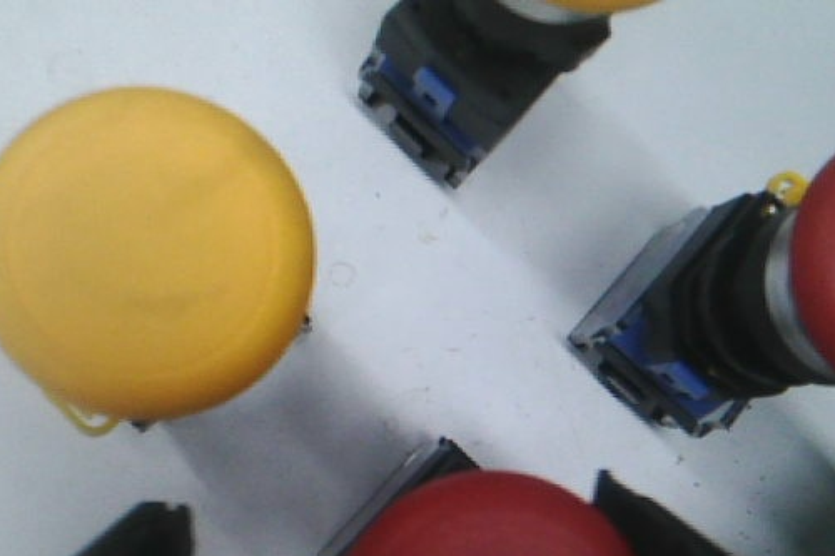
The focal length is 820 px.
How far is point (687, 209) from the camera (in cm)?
18.5
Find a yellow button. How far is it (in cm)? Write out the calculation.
Position in the image: (142, 246)
Endpoints: (141, 89), (141, 418)
Size in the image = 418 - 89 = 329 px
Physical size ≈ 3.8 cm
Distance = focal length * physical size / size in the image = 820 * 3.8 / 329 = 9.5 cm
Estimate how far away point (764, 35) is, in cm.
19.2
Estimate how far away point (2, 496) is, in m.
0.157
